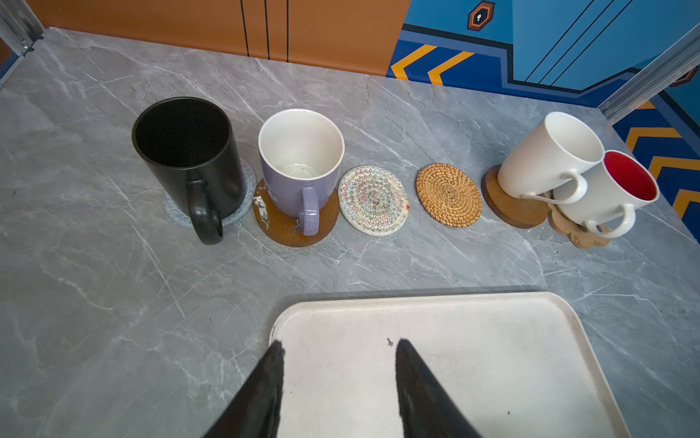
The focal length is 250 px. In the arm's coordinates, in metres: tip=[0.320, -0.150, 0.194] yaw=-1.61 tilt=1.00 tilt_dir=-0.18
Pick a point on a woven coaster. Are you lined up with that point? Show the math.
Woven coaster: pixel (373, 201)
Going straight down, the gripper lands at: (302, 362)
Gap right in the image ≈ 0.086 m
Gap up in the image ≈ 0.183 m
Image right, in the arm's axes = (cos(yaw), sin(yaw)) = (cos(-1.61), sin(-1.61)) = (-0.039, -0.999)
Image up, in the arm's axes = (-sin(yaw), cos(yaw)) = (0.999, -0.039)
Move = gap right × image right + gap up × image up = 0.086 × (-0.039, -0.999) + 0.183 × (0.999, -0.039) = (0.179, -0.093) m
Goal = tip + move = (0.320, -0.150) + (0.179, -0.093) = (0.499, -0.243) m
Length of the move = √(0.179² + (-0.093)²) = 0.202 m
Lined up (within 0.02 m)? 0.202 ≥ 0.02, so no
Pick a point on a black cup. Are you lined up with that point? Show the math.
Black cup: pixel (185, 152)
Going straight down, the gripper lands at: (302, 362)
Gap right in the image ≈ -0.149 m
Gap up in the image ≈ 0.197 m
Image right, in the arm's axes = (cos(yaw), sin(yaw)) = (cos(-1.61), sin(-1.61)) = (-0.039, -0.999)
Image up, in the arm's axes = (-sin(yaw), cos(yaw)) = (0.999, -0.039)
Move = gap right × image right + gap up × image up = -0.149 × (-0.039, -0.999) + 0.197 × (0.999, -0.039) = (0.203, 0.141) m
Goal = tip + move = (0.320, -0.150) + (0.203, 0.141) = (0.523, -0.009) m
Length of the move = √(0.203² + 0.141²) = 0.247 m
Lined up (within 0.02 m)? 0.247 ≥ 0.02, so no
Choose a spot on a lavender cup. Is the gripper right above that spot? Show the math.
Lavender cup: pixel (301, 162)
Going straight down, the gripper lands at: (302, 362)
Gap right in the image ≈ -0.017 m
Gap up in the image ≈ 0.215 m
Image right, in the arm's axes = (cos(yaw), sin(yaw)) = (cos(-1.61), sin(-1.61)) = (-0.039, -0.999)
Image up, in the arm's axes = (-sin(yaw), cos(yaw)) = (0.999, -0.039)
Move = gap right × image right + gap up × image up = -0.017 × (-0.039, -0.999) + 0.215 × (0.999, -0.039) = (0.215, 0.009) m
Goal = tip + move = (0.320, -0.150) + (0.215, 0.009) = (0.535, -0.141) m
Length of the move = √(0.215² + 0.009²) = 0.215 m
Lined up (within 0.02 m)? 0.215 ≥ 0.02, so no
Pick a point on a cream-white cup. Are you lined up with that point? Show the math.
Cream-white cup: pixel (545, 159)
Going straight down, the gripper lands at: (302, 362)
Gap right in the image ≈ 0.291 m
Gap up in the image ≈ 0.210 m
Image right, in the arm's axes = (cos(yaw), sin(yaw)) = (cos(-1.61), sin(-1.61)) = (-0.039, -0.999)
Image up, in the arm's axes = (-sin(yaw), cos(yaw)) = (0.999, -0.039)
Move = gap right × image right + gap up × image up = 0.291 × (-0.039, -0.999) + 0.210 × (0.999, -0.039) = (0.198, -0.299) m
Goal = tip + move = (0.320, -0.150) + (0.198, -0.299) = (0.518, -0.449) m
Length of the move = √(0.198² + (-0.299)²) = 0.359 m
Lined up (within 0.02 m)? 0.359 ≥ 0.02, so no
